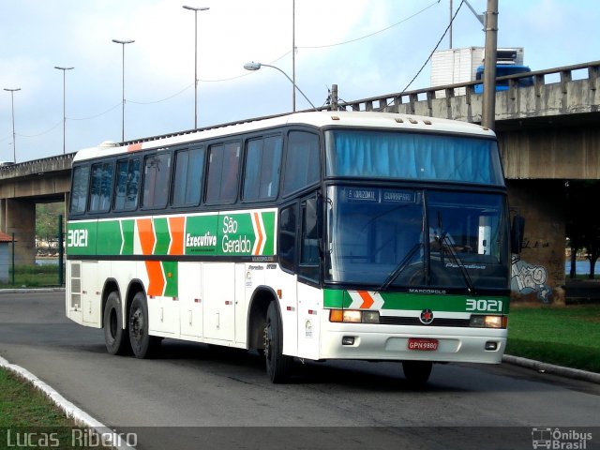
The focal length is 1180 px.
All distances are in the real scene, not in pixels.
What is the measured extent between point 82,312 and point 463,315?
33.6ft

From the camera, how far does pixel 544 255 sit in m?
40.6

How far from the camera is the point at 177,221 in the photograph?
18516mm

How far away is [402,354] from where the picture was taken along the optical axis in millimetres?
13758

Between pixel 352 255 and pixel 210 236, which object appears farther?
pixel 210 236

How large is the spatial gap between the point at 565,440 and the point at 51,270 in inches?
2076

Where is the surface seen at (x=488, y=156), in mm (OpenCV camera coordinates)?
(2374, -866, 14867)

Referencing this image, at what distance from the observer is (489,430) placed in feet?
36.4

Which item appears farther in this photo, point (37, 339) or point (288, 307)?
point (37, 339)

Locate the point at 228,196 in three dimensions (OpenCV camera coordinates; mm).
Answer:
(-1020, -407, 16828)

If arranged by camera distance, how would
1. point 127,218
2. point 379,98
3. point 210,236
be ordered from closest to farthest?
point 210,236
point 127,218
point 379,98

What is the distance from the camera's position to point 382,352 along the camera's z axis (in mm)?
13688

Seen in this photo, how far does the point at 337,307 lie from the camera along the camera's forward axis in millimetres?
13602

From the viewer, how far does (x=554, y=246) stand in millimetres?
40719

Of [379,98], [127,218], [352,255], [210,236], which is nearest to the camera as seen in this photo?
[352,255]

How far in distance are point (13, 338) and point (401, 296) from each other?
11.9m

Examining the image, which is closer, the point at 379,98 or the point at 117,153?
the point at 117,153

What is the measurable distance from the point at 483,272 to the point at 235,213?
13.0 ft

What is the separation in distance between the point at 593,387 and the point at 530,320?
52.6 ft

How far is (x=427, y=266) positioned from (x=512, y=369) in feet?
17.6

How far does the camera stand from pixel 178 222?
18484 mm

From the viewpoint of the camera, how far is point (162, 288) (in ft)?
62.1

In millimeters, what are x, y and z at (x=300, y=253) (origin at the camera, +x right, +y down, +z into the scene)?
(6, 348, 14398)
